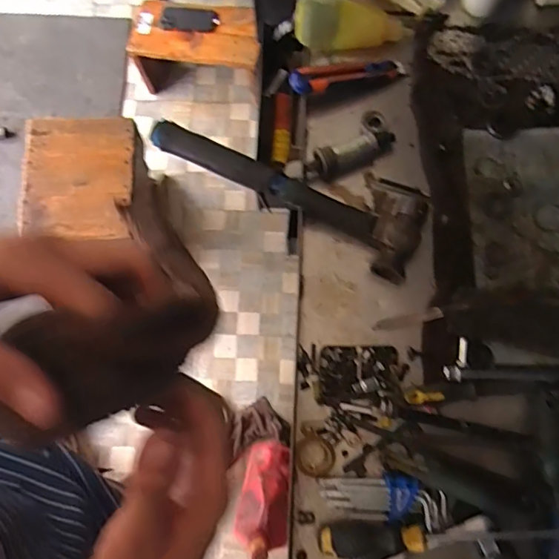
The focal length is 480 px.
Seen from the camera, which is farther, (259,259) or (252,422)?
(259,259)

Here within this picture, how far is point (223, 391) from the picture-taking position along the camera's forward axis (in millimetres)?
1403

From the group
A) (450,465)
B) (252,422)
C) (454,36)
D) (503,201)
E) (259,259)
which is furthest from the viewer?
(259,259)

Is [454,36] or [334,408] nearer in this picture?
[334,408]

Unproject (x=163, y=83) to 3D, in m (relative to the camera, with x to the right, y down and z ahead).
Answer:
(-0.419, -0.708, 1.720)

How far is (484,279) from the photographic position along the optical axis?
1.843ft

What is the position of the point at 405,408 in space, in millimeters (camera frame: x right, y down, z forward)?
(137, 141, 519)

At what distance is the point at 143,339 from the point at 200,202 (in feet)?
4.719

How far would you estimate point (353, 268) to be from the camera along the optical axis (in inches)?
22.87

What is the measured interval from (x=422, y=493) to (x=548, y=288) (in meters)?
0.278

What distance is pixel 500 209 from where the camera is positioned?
0.577 meters

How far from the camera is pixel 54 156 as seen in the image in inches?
46.37

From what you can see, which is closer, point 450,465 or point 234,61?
point 450,465

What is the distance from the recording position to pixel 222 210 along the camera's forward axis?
1571 mm

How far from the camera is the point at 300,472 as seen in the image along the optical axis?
0.512 m

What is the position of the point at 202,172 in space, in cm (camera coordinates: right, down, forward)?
(-26.4, -36.9, 164.2)

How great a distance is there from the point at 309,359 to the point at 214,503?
0.976ft

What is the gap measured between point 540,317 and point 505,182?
0.171 meters

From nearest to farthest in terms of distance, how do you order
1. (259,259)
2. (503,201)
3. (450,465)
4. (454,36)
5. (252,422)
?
(450,465), (503,201), (454,36), (252,422), (259,259)

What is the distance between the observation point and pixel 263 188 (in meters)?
0.569

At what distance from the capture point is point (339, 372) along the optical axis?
0.535 m

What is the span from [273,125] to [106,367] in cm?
73.1

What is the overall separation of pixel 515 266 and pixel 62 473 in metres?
0.543
